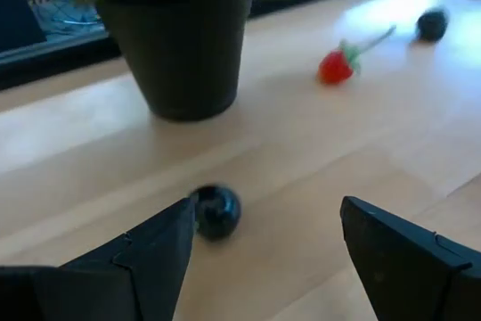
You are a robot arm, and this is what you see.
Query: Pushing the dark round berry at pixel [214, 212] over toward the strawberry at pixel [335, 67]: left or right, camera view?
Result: Right
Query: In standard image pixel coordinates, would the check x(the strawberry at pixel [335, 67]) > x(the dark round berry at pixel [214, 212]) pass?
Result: Yes
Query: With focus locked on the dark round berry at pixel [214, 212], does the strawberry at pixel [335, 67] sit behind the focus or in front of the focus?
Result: Behind the focus
